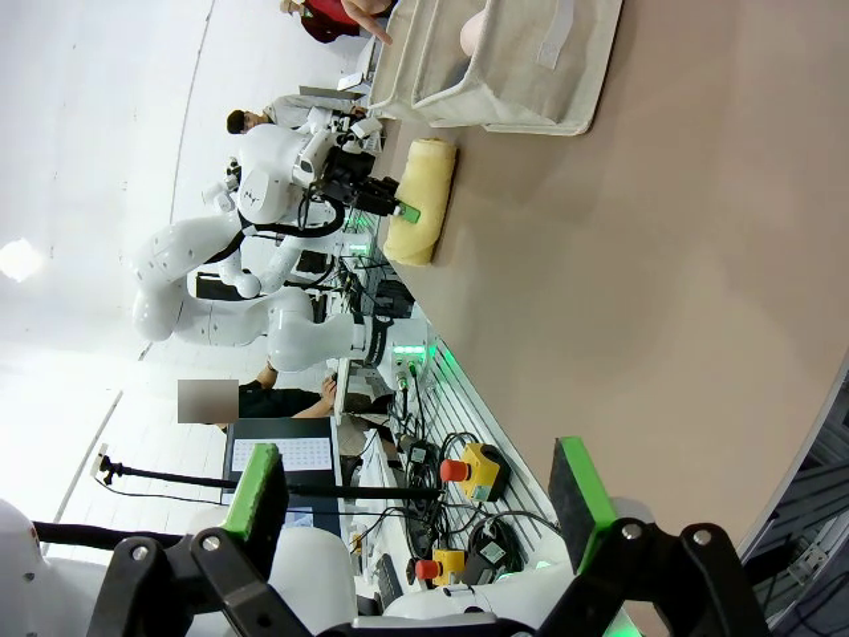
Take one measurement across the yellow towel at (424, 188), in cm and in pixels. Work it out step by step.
Physical size ≈ 21.7 cm
Edge pixels: (406, 264), (437, 138)
Size in pixels = √((437 - 406)² + (264 - 138)²) = 130 px
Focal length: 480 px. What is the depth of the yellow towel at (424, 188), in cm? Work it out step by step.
Depth = focal length × physical size / size in pixels = 480 × 21.7 / 130 = 80.1 cm
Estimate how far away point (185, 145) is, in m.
3.92
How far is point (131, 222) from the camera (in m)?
3.92
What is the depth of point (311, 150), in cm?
72.3
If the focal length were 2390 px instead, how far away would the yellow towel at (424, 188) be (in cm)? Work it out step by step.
Depth = focal length × physical size / size in pixels = 2390 × 21.7 / 130 = 398.9 cm
